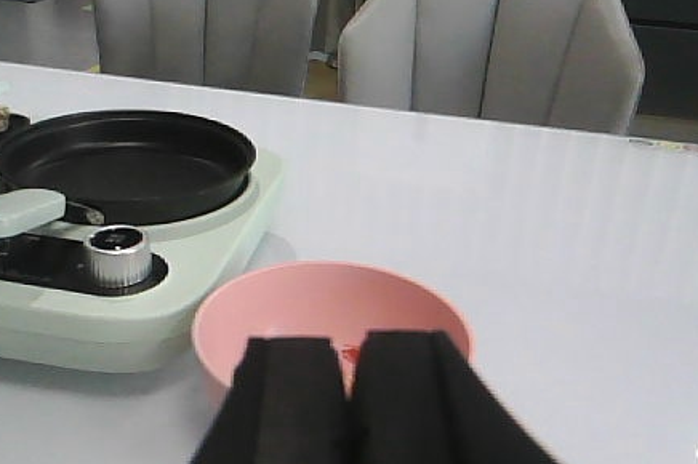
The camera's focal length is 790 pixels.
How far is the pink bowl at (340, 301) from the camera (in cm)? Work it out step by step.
True span ≈ 13.1 cm
Edge pixels: (192, 339), (453, 307)
Span in the image = √((453 − 192)² + (339 − 307)²) = 263 px
Distance from the camera = focal length × true span / span in the image = 790 × 13.1 / 263 = 39.3 cm
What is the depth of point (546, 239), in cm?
61.4
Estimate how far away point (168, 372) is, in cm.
42.5
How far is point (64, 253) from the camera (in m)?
0.413
